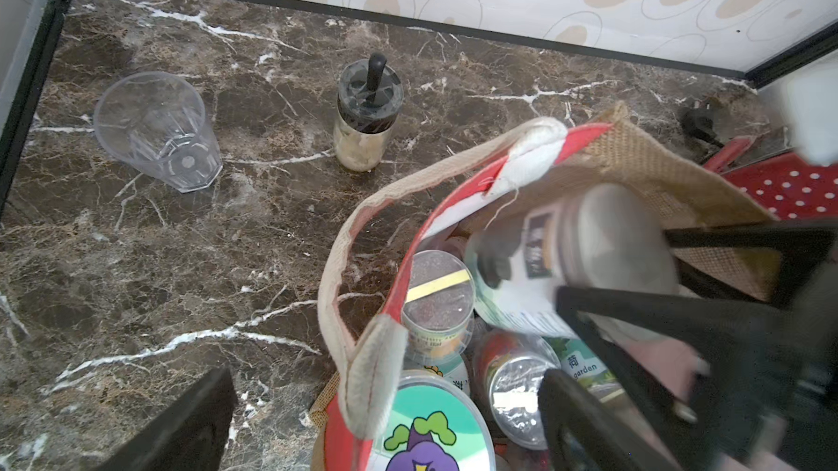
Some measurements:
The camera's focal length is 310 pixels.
Question: To push the jar lid located at (367, 106) toward the metal can located at (513, 359), which side of the jar lid located at (367, 106) does my hand go on, right or left, from the camera's view?
Answer: Left

Question: Hauling the jar lid located at (367, 106) over to the metal can located at (513, 359), which side of the jar lid located at (367, 106) is the leading side, left or right?
Answer: Right

